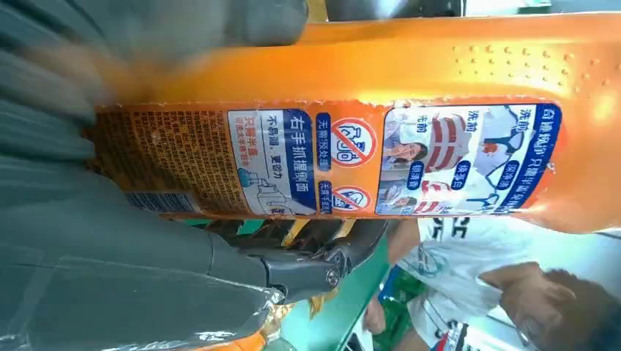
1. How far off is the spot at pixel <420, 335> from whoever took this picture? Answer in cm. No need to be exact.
About 101 cm from the camera.
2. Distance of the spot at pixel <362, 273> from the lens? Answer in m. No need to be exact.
The depth is 0.77 m.
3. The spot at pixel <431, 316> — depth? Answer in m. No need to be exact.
The spot at pixel <431, 316> sits about 0.99 m away.
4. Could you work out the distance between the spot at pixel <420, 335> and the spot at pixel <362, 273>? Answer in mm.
I get 430 mm.
